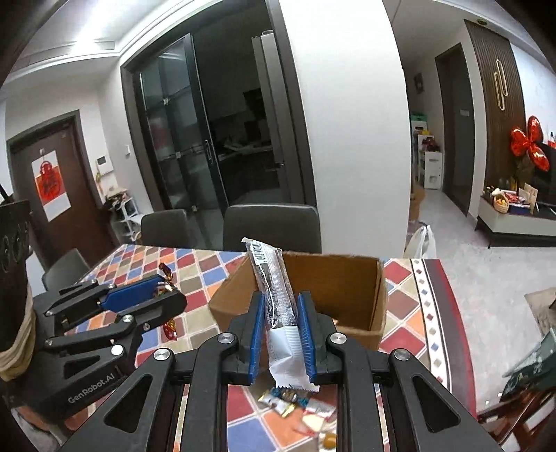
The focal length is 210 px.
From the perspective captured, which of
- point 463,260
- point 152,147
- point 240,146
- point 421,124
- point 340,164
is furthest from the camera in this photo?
point 421,124

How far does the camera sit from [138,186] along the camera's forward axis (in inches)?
67.80

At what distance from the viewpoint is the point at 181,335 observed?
0.41 metres

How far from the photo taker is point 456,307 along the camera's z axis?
0.32m

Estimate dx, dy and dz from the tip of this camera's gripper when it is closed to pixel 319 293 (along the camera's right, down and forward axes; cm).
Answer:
(7.0, 6.3, 25.1)

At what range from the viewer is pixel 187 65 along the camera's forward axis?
3.563ft

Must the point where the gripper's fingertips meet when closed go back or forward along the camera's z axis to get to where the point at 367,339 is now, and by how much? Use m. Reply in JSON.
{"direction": "forward", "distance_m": 0.070}

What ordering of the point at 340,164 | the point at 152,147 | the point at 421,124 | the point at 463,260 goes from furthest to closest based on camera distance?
the point at 421,124 → the point at 152,147 → the point at 463,260 → the point at 340,164

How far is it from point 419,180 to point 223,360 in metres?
3.75

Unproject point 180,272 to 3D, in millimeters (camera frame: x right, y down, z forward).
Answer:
(-326, 105, 639)

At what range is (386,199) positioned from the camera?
3.803 ft

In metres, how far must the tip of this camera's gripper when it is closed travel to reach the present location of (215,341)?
0.06

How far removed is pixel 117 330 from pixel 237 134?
2742 mm

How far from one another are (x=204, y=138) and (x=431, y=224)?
229.3 cm

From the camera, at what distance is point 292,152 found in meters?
1.32

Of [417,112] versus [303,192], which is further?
[417,112]

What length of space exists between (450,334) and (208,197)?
1.78 m

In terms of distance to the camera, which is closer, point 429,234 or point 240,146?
point 429,234

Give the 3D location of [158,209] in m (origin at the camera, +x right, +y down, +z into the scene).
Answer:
(-1.209, -0.298, 1.849)

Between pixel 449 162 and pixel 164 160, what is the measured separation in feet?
11.71

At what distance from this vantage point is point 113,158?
1638mm

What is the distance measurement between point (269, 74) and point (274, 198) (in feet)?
4.04

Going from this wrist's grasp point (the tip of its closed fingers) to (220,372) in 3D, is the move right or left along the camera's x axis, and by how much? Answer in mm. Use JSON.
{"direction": "left", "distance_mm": 20}

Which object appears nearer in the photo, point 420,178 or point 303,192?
point 303,192

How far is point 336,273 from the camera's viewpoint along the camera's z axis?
346 millimetres

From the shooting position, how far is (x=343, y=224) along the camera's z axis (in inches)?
52.80

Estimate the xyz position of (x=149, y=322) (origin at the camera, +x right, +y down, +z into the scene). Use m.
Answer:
(-0.078, 0.049, 0.103)
